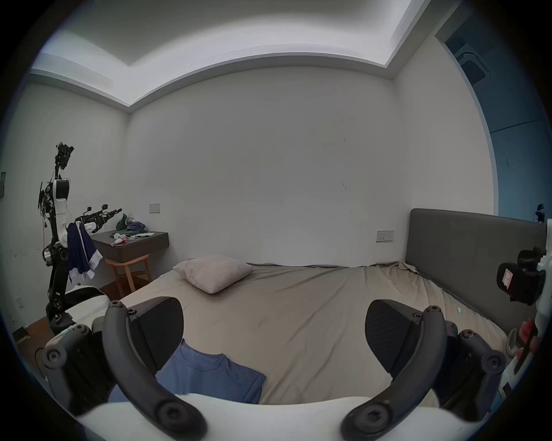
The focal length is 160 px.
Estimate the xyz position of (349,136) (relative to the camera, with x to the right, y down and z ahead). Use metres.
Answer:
(0.593, -0.694, 1.134)

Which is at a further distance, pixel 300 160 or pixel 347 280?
pixel 300 160

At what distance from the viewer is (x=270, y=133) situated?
1205 millimetres

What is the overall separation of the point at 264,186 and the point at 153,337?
4.114 ft

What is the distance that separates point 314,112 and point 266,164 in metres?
0.610

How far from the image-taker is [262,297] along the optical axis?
0.841 metres

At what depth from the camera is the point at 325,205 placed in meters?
1.224

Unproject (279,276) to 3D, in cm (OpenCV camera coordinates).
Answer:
(2.1, 39.3, 110.7)

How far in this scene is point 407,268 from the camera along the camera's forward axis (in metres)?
1.023

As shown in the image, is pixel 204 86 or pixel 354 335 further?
pixel 204 86

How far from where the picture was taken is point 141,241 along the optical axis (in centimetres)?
106.6

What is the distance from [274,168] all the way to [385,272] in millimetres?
1194

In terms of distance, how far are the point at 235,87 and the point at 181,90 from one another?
696mm

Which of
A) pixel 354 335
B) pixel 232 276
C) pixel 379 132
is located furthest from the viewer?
pixel 379 132

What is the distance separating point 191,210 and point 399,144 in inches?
77.88

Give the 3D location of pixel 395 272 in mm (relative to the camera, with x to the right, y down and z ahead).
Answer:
(922, 403, 1012)

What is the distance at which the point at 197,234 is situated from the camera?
1.378 meters

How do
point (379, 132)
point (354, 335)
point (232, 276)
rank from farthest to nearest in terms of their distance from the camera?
point (379, 132) > point (232, 276) > point (354, 335)

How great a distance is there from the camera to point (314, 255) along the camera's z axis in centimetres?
128.0

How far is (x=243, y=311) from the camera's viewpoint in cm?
71.0

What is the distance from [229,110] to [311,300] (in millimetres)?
1597

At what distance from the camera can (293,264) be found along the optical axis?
4.293ft
